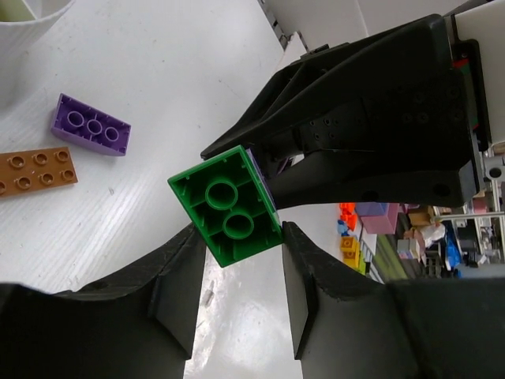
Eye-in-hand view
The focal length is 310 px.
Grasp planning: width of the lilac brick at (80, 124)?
3.5 cm
